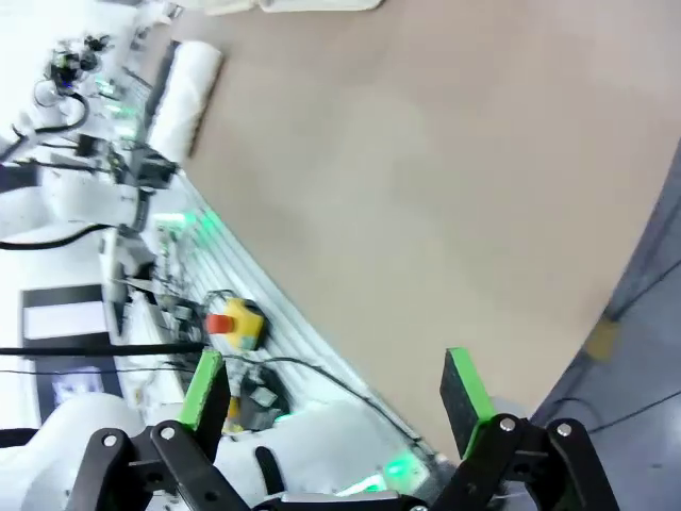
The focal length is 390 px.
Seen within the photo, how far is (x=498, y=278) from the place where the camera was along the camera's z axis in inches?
9.68

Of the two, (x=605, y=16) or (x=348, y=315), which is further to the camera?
(x=348, y=315)

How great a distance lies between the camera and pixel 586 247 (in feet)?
0.663

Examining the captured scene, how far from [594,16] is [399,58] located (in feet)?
0.590

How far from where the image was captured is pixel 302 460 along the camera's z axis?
419 millimetres

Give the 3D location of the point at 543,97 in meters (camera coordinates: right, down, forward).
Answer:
(0.138, -0.113, 0.222)

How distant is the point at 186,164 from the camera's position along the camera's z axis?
672 mm

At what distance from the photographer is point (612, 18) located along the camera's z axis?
17.8cm

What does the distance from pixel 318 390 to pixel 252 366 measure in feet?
0.596

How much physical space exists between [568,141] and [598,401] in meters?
0.998

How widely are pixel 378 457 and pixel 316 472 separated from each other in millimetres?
90

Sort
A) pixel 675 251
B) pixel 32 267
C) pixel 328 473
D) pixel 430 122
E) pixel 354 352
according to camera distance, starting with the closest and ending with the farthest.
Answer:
pixel 430 122 < pixel 354 352 < pixel 328 473 < pixel 675 251 < pixel 32 267

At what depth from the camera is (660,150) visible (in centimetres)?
16.5

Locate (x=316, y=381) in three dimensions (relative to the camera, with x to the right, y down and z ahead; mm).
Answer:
(-39, 185, 582)

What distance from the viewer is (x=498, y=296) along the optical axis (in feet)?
0.804

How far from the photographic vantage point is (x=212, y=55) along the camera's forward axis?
57.1 centimetres

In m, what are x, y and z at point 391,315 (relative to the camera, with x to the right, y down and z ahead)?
(0.041, 0.043, 0.312)

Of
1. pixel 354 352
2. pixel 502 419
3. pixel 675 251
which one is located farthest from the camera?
pixel 675 251

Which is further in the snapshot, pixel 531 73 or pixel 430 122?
pixel 430 122

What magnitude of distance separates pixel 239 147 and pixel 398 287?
1.116ft

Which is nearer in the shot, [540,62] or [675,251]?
[540,62]

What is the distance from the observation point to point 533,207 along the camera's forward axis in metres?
0.229

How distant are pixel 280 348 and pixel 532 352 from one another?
0.516 meters
